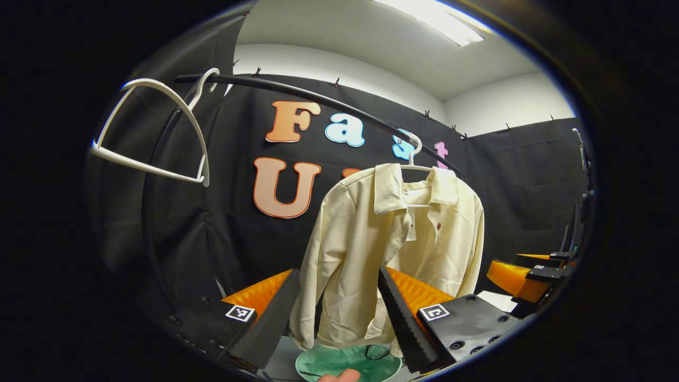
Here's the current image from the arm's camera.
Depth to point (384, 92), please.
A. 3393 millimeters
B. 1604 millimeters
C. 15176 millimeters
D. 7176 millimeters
B. 1604 millimeters

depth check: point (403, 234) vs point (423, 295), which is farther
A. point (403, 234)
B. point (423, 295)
A. point (403, 234)

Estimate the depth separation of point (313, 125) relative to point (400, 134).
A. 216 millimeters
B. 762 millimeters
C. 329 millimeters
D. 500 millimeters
D. 500 millimeters

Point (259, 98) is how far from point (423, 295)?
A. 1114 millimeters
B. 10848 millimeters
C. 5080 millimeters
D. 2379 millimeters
A. 1114 millimeters

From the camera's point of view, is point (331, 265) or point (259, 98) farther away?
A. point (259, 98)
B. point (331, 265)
A. point (259, 98)

